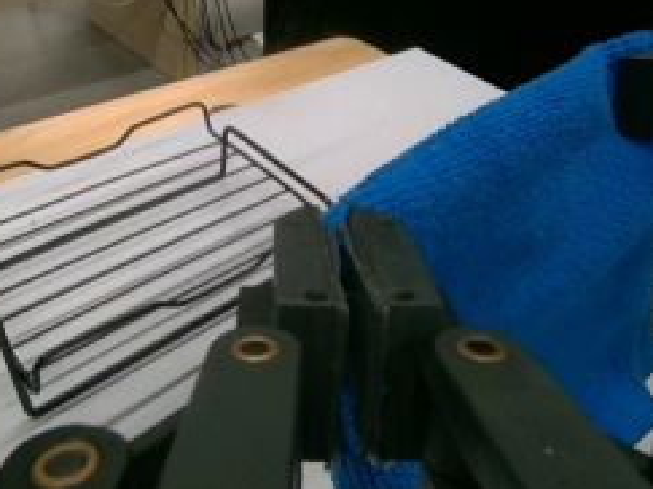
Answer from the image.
What's the camera depth reading for the surface at (272, 369), in meters?

0.07 m

Depth of the surface at (92, 20) from the viewer, in meters?

1.98 m

What distance separates the surface at (176, 17) from the camera, in meters?

1.62 m

